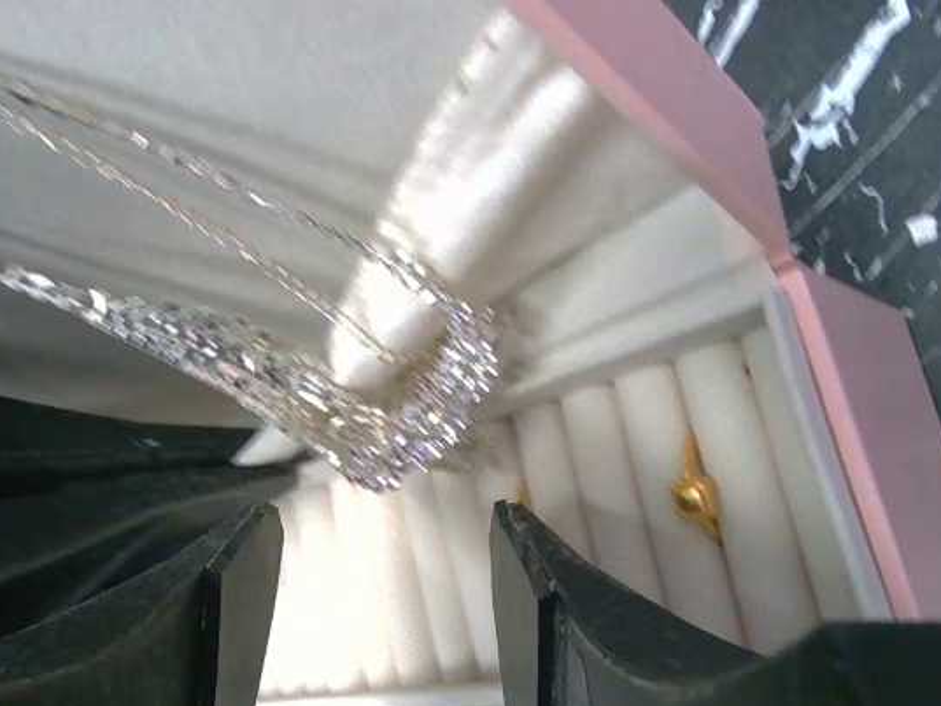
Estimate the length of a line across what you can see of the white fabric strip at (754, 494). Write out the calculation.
Physical size ~ 1.1 cm
Endpoints: (720, 503), (780, 488)
Size in pixels = sqrt((780 - 720)**2 + (503 - 488)**2) = 62 px
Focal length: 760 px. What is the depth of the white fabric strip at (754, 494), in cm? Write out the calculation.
Depth = focal length * physical size / size in pixels = 760 * 1.1 / 62 = 13.5 cm
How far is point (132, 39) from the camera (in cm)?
10.6
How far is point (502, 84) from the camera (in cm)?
10.9
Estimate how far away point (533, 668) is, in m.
0.094
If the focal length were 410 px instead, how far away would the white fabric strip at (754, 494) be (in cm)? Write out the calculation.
Depth = focal length * physical size / size in pixels = 410 * 1.1 / 62 = 7.3 cm
